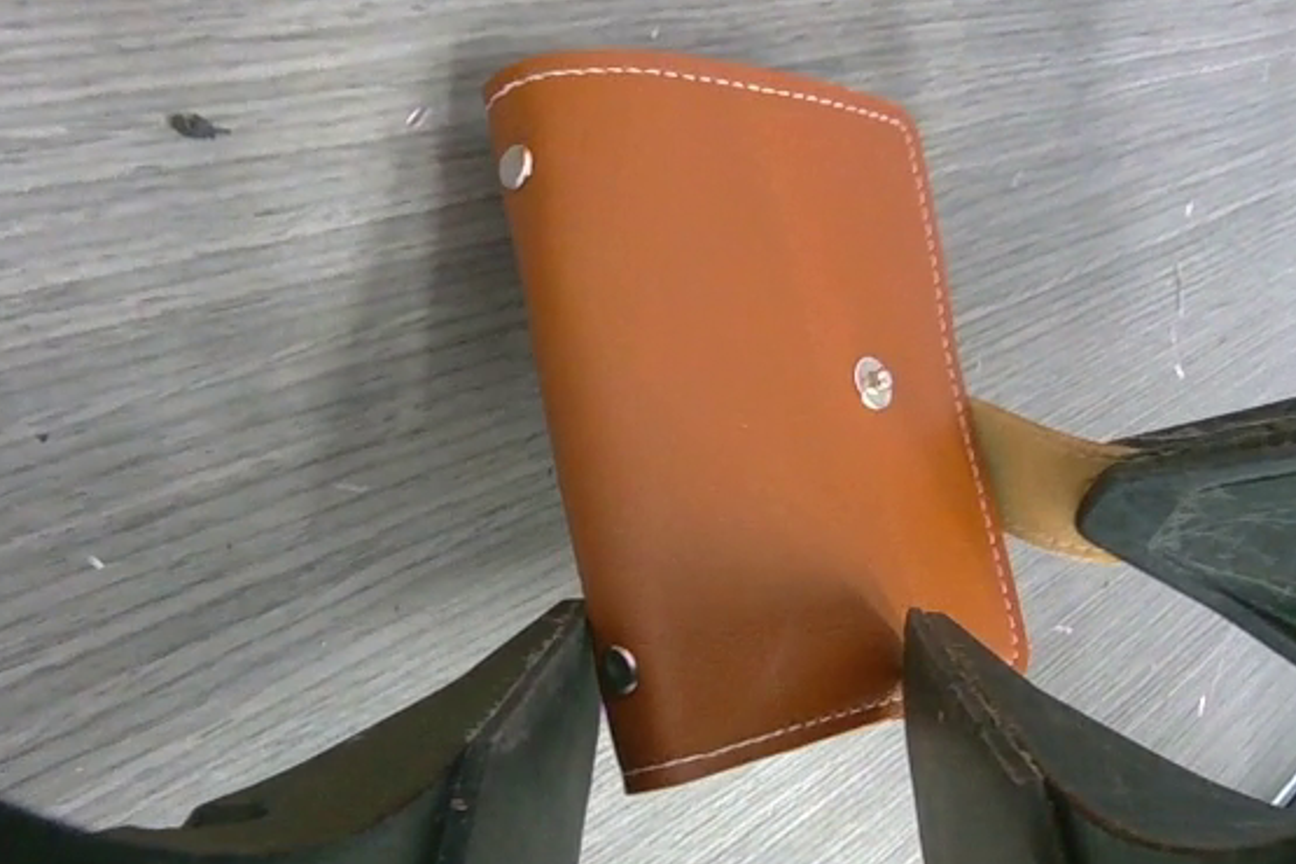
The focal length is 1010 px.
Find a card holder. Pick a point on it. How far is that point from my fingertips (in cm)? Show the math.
Where the fingertips would meet: pixel (744, 619), depth ≈ 14.9 cm
Card holder: pixel (746, 377), depth ≈ 14.8 cm
Ahead = object depth − fingertip depth = 14.8 − 14.9 = -0.1 cm
Right of the fingertips ≈ 0.0 cm
Down from the fingertips ≈ -3.6 cm
Distance = √(ahead² + right² + down²) = √((-0.1)² + 0.0² + (-3.6)²) = 3.6 cm
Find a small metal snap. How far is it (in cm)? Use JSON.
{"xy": [874, 381], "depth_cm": 16.2}
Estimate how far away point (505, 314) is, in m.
0.167
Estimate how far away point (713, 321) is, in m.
0.147
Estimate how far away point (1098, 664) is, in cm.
33.2
